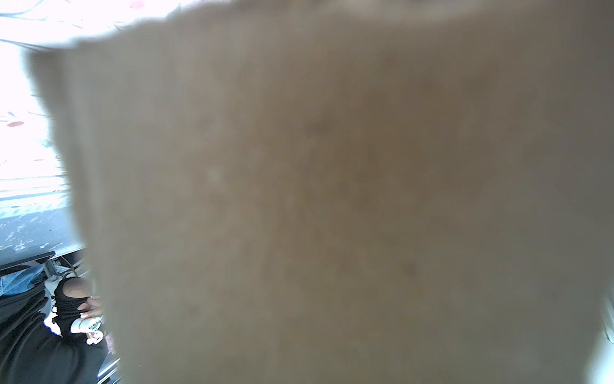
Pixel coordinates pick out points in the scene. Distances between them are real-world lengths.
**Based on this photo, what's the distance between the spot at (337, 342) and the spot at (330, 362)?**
0.5 cm

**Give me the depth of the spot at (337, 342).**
6.8 cm

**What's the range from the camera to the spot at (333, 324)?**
6.9 cm

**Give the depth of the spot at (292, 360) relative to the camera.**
6.7 cm

